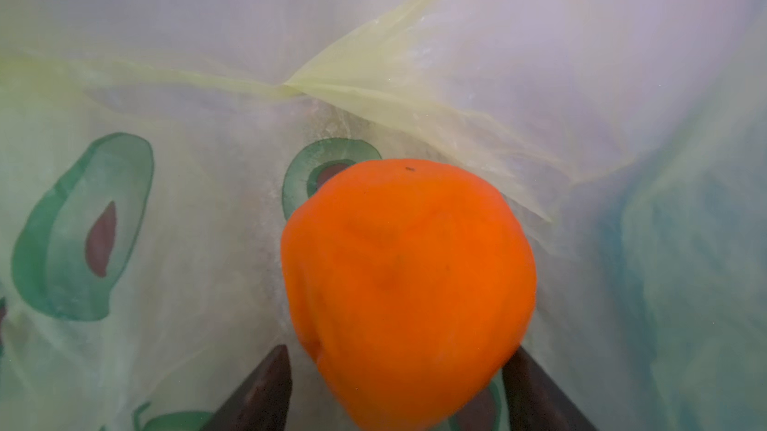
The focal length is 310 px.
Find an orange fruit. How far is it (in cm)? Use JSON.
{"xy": [403, 288], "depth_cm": 7.4}
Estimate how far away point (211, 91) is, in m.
0.147
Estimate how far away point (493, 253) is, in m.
0.081
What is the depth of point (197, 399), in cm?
10.3
